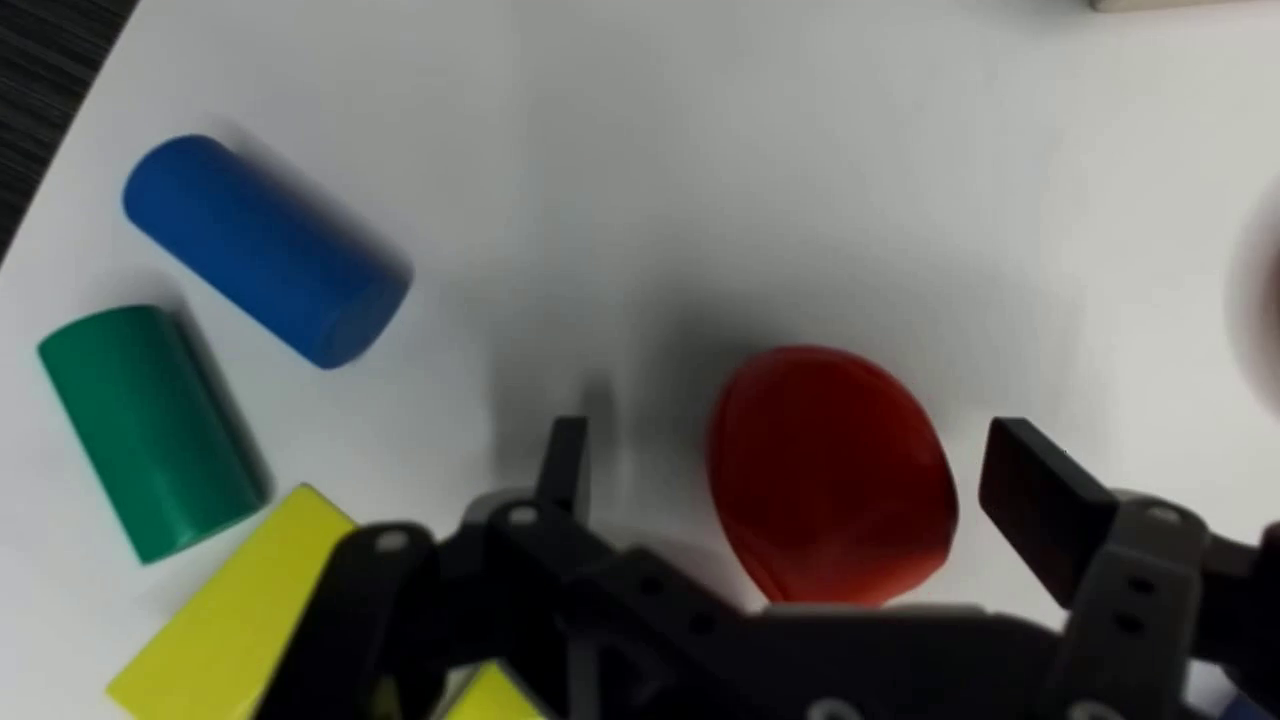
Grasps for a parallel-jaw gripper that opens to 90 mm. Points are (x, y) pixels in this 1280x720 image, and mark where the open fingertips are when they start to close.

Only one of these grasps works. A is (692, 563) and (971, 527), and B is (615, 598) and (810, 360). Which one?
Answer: A

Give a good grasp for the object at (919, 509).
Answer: [[693, 566], [926, 356]]

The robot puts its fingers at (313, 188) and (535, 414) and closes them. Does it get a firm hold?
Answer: No

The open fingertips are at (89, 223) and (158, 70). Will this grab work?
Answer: No

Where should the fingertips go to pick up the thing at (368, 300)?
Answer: [[234, 333], [345, 174]]

